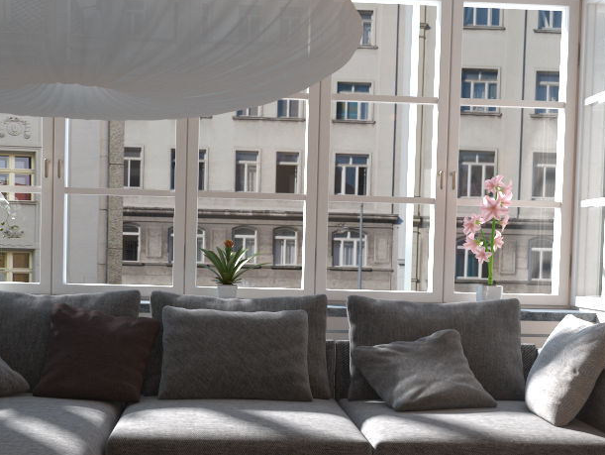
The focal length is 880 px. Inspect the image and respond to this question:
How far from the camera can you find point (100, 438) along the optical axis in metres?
3.08

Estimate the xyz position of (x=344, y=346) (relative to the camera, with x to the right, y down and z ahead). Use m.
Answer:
(0.19, 0.56, 4.09)

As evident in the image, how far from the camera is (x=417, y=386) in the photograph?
3627 millimetres

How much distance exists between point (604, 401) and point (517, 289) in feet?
166

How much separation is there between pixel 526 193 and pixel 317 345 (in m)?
51.0

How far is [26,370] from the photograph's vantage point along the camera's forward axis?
12.2 feet

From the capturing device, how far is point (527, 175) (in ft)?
174

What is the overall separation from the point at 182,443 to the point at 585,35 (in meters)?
3.11

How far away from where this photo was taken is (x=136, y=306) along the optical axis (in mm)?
3954

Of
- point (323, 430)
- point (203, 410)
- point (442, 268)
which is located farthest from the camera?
point (442, 268)

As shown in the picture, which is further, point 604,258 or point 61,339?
point 604,258

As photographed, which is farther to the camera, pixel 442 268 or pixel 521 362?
pixel 442 268

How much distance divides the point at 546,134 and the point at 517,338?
5110 centimetres

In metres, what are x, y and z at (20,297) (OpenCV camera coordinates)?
(-1.28, 0.32, 3.92)

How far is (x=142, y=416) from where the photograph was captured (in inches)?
130

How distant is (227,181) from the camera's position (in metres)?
59.9

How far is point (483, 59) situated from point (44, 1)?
54734mm

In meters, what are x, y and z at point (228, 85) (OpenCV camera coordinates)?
(-0.18, -0.33, 2.09)

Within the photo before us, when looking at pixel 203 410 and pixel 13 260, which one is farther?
pixel 13 260

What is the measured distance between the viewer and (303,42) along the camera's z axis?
6.45 ft

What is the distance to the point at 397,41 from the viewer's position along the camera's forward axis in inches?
2281

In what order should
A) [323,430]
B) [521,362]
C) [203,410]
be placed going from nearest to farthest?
[323,430], [203,410], [521,362]

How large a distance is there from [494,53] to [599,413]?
52.9 m
